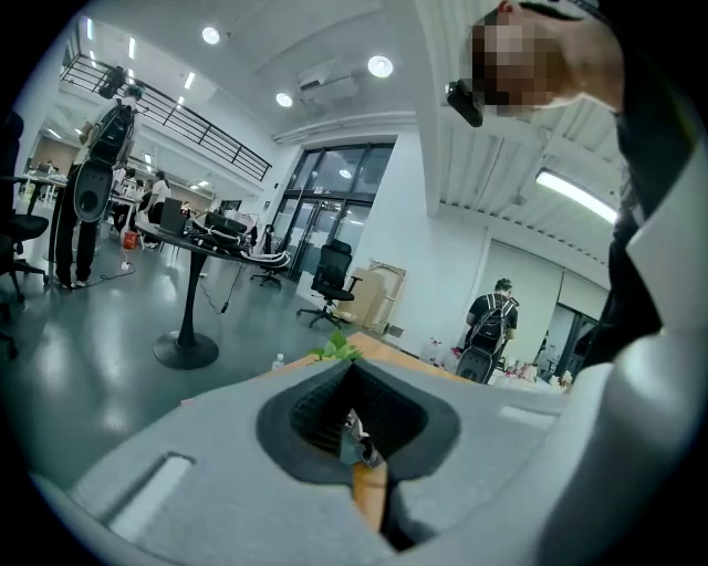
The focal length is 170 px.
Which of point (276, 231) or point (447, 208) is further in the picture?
point (276, 231)

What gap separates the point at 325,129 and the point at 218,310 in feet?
17.946

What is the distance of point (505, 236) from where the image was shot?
2.296m

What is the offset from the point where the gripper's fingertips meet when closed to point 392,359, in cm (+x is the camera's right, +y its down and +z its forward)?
(19.4, 36.8, 70.8)

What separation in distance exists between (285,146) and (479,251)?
6.968m

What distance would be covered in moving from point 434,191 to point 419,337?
2.381 metres

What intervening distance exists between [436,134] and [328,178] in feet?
13.019

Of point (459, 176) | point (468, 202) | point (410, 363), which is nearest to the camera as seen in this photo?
point (410, 363)

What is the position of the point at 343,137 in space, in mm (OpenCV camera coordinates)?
(-295, -4091, 3925)

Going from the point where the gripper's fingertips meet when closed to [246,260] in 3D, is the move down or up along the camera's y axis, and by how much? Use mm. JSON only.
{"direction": "up", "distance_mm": 143}

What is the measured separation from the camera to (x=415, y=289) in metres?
2.874

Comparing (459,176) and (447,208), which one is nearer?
(459,176)

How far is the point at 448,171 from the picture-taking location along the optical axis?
1.900 meters

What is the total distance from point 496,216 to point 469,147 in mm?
1633

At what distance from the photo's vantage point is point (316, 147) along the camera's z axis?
465.6 cm

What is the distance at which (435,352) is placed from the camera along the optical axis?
2473 mm

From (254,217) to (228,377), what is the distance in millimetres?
5307

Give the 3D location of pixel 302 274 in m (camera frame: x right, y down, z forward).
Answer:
(-1.070, -0.111, 3.399)

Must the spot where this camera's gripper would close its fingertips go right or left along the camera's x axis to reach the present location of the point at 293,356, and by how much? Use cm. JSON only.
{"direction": "left", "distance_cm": 53.2}

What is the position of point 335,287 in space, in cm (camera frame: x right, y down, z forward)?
(-26.9, 11.9, 246.9)

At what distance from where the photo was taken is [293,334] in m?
1.719

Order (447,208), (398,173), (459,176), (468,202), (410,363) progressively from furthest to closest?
(398,173) → (447,208) → (468,202) → (459,176) → (410,363)

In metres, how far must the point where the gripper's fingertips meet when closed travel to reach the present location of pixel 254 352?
1.415

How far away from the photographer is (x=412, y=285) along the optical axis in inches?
114.32

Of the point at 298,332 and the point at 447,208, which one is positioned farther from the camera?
the point at 447,208

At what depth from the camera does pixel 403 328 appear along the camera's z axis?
286.2 cm

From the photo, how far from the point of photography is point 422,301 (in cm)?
280.0
